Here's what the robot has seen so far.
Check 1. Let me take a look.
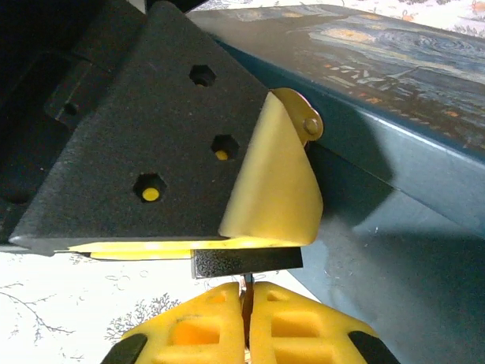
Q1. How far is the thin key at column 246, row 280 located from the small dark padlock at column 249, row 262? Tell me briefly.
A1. Just about 0.8 cm.

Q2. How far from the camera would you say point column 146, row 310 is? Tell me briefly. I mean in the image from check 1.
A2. Close to 17.5 cm.

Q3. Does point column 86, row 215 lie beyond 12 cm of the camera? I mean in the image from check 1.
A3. No

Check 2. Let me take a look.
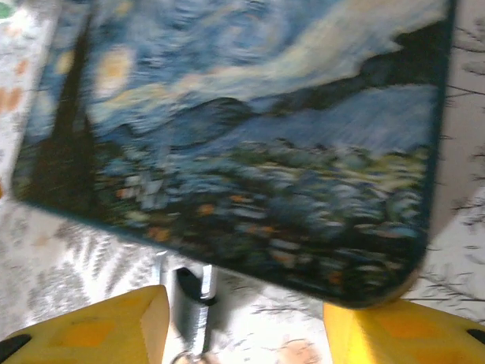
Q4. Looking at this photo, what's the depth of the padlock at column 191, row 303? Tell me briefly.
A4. Approximately 15.3 cm.

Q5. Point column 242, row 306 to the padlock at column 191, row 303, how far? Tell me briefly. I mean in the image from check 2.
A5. Close to 2.6 cm.

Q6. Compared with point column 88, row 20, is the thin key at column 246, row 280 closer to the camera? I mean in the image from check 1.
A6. No

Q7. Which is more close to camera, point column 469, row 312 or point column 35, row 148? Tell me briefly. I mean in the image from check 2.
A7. That would be point column 469, row 312.

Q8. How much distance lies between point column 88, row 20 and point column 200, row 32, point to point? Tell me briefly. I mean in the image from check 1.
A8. Just about 2.5 cm.

